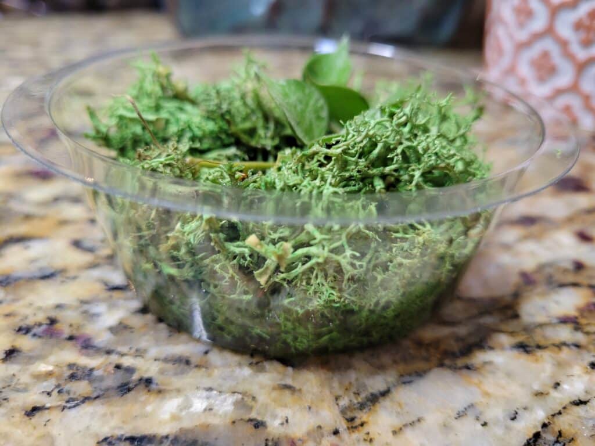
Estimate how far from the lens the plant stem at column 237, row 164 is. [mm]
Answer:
149
